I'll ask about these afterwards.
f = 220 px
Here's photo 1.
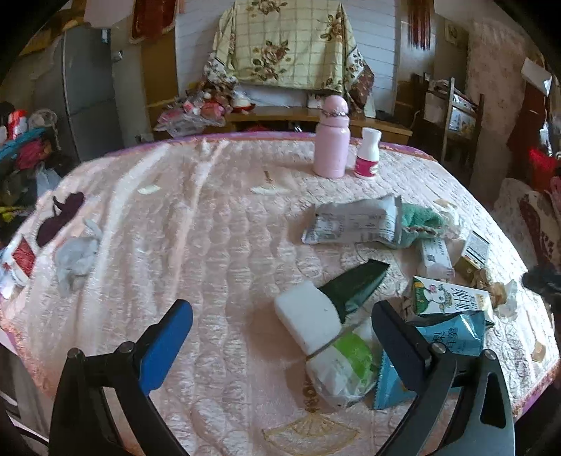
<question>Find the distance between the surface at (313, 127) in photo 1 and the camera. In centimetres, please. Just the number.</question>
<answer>132.8</answer>
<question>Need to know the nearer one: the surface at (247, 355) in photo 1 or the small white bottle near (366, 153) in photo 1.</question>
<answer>surface at (247, 355) in photo 1</answer>
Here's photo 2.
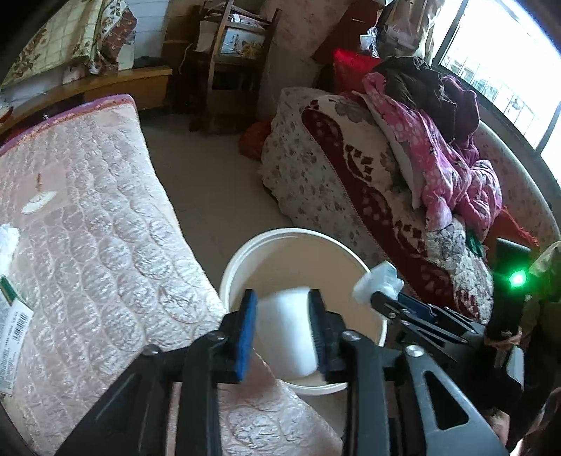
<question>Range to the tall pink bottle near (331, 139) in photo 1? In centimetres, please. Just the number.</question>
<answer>36.5</answer>
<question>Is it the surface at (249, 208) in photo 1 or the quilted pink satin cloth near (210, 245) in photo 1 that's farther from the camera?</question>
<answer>surface at (249, 208) in photo 1</answer>
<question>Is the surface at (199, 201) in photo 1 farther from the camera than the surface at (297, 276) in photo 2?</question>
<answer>No.</answer>
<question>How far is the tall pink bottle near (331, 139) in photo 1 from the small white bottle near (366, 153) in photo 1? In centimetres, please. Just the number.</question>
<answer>8.5</answer>
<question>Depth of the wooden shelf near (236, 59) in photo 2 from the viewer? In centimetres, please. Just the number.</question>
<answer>91.6</answer>
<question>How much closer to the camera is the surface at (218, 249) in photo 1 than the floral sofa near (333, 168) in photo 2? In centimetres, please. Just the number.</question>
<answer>32.1</answer>
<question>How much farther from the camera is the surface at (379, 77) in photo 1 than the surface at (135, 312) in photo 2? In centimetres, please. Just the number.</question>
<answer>105.9</answer>
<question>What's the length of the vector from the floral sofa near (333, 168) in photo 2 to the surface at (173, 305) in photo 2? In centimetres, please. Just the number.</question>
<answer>56.8</answer>
